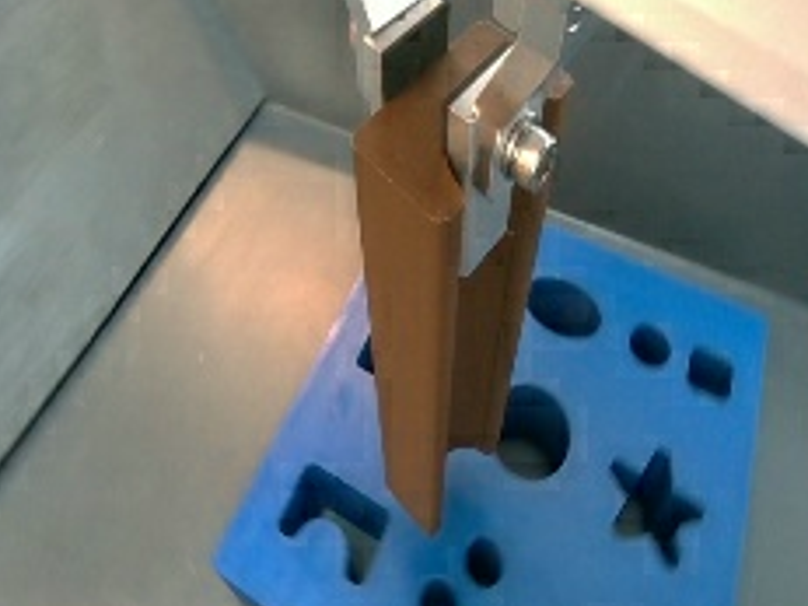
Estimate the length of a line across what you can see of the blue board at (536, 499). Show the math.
Physical size: about 24.2 cm
Endpoints: (263, 468), (743, 523)
Size in pixels = sqrt((743 - 263)^2 + (523 - 468)^2) = 483 px
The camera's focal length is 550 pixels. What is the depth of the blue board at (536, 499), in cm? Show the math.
Distance = focal length * physical size / size in pixels = 550 * 24.2 / 483 = 27.6 cm
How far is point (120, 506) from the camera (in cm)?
33.6
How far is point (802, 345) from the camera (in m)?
0.364
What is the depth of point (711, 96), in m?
0.341
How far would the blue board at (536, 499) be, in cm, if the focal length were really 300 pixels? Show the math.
Distance = focal length * physical size / size in pixels = 300 * 24.2 / 483 = 15.0 cm
